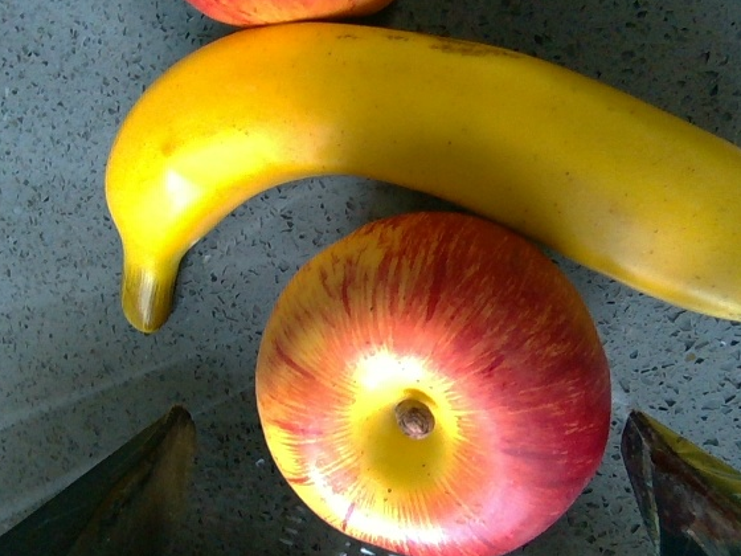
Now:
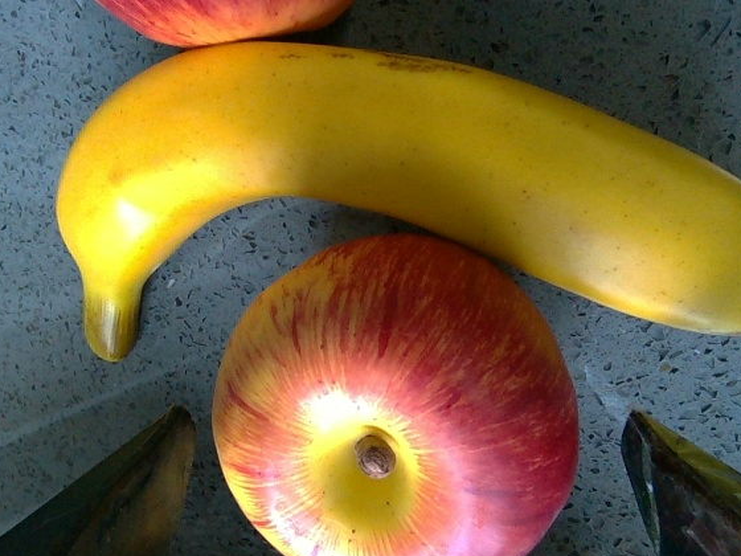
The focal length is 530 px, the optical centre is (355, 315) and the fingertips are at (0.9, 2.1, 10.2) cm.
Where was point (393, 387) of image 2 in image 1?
[439, 349]
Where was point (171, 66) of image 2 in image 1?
[228, 44]
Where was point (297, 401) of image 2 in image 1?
[343, 361]
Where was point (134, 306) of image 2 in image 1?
[171, 279]
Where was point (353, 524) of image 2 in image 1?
[390, 484]
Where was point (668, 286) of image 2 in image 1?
[703, 271]
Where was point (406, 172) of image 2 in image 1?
[453, 152]
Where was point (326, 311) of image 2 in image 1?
[376, 276]
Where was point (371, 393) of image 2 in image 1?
[416, 355]
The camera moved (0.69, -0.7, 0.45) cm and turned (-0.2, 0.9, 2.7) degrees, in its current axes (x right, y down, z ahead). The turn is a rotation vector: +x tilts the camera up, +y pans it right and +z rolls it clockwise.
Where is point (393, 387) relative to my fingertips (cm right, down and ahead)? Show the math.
Match in image 1: (439, 349)
Lens distortion: small
Corrected for the turn = (439, 349) rotated by (0.2, -0.9, -2.7) degrees = (432, 343)
Shift in y = 343 − 387 = -44 px
Pixels from centre = 343 − 315 = 28 px
Depth = (focal length × move down − pixels from centre × move ahead) / shift = (530 × (-0.7) − 28 × 0.45) / (-44) = (-371 − 12.6) / (-44) = -383.6 / (-44) = 8.7 cm
Right of the camera = (x − centre x) × depth / focal length = (393 − 355) × 8.7 / 530 = 0.6 cm
Down from the camera = (y − centre y) × depth / focal length = (387 − 315) × 8.7 / 530 = 1.2 cm
From the fingertips = (right, down, depth) − fingertips = (0.6, 1.2, 8.7) − (0.9, 2.1, 10.2) = (-0.3, -0.9, -1.5) cm
Between the fingers? maybe
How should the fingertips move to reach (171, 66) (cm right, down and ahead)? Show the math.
Match in image 1: (228, 44)
Lens distortion: small
Corrected for the turn = (228, 44) rotated by (0.2, -0.9, -2.7) degrees = (206, 47)
Shift in x = 206 − 171 = 35 px
Pixels from centre = 206 − 355 = -149 px
Depth = (focal length × move right − pixels from centre × move ahead) / shift = (530 × 0.69 − (-149) × 0.45) / 35 = (365.7 − (-67.05)) / 35 = 432.75 / 35 = 12.4 cm
Right of the camera = (x − centre x) × depth / focal length = (171 − 355) × 12.4 / 530 = -4.3 cm
Down from the camera = (y − centre y) × depth / focal length = (66 − 315) × 12.4 / 530 = -5.8 cm
From the fingertips = (right, down, depth) − fingertips = (-4.3, -5.8, 12.4) − (0.9, 2.1, 10.2) = (-5.2, -7.9, 2.2) cm
Between the fingers? no
